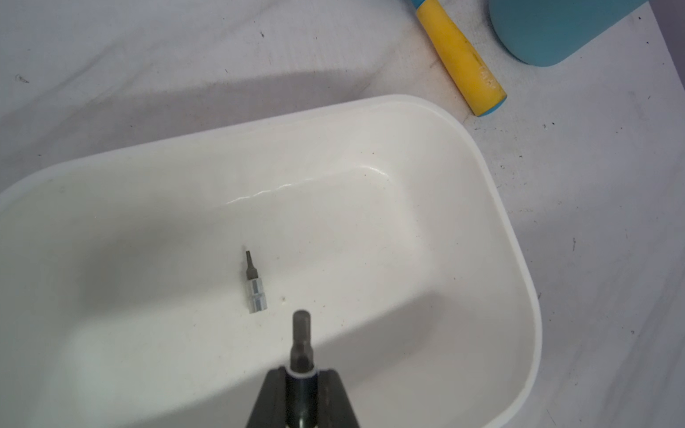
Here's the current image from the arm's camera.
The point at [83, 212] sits 12.3 centimetres from the camera.
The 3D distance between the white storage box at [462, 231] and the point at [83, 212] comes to 21.0 centimetres.
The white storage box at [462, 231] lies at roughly 20.2 centimetres from the camera.
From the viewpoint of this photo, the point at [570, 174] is 31.5 centimetres away.
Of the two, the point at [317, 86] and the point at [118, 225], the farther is the point at [317, 86].
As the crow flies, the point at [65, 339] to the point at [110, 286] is 2.9 centimetres.
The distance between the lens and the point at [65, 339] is 13.1 centimetres.
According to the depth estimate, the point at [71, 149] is 15.7 centimetres from the camera.
